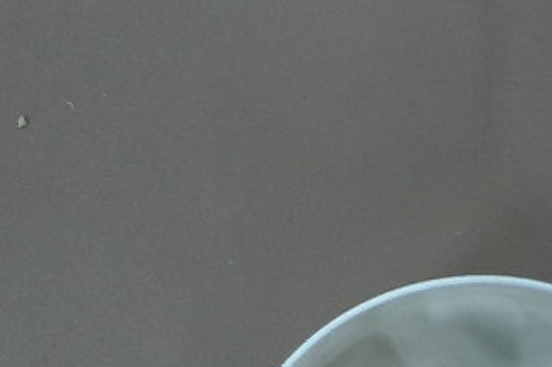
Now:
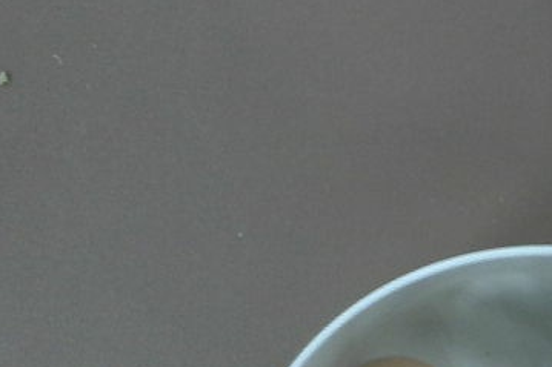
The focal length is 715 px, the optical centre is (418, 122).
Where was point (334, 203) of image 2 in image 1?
[312, 236]
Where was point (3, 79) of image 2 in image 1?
[22, 122]
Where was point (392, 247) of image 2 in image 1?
[363, 275]
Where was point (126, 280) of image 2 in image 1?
[128, 302]
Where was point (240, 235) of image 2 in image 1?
[229, 263]
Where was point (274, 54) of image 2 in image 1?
[261, 104]
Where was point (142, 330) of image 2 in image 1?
[141, 347]
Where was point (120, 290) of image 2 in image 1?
[122, 311]
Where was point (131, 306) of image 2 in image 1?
[131, 325]
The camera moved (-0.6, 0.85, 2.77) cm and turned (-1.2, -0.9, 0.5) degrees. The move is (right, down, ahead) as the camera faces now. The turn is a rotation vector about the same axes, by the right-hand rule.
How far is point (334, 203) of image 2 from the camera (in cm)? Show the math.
In image 1: (312, 236)
Lens distortion: small
Without the rotation = (312, 236) rotated by (1.2, 0.9, -0.5) degrees = (325, 221)
Disparity in y = 221 - 203 = 18 px
Pixels from centre = 221 - 122 = 99 px
Depth = (focal length × move down - pixels from centre × move ahead) / disparity = (715 × 0.85 - 99 × 2.77) / 18 = (607.75 - 274.23) / 18 = 333.52 / 18 = 18.5 cm
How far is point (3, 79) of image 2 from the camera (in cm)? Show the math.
In image 1: (22, 122)
Lens distortion: small
Without the rotation = (22, 122) rotated by (1.2, 0.9, -0.5) degrees = (36, 110)
Disparity in x = 36 - 3 = 33 px
Pixels from centre = 36 - 418 = -382 px
Depth = (focal length × move right - pixels from centre × move ahead) / disparity = (715 × (-0.6) - (-382) × 2.77) / 33 = (-429 - (-1058.14)) / 33 = 629.14 / 33 = 19.1 cm
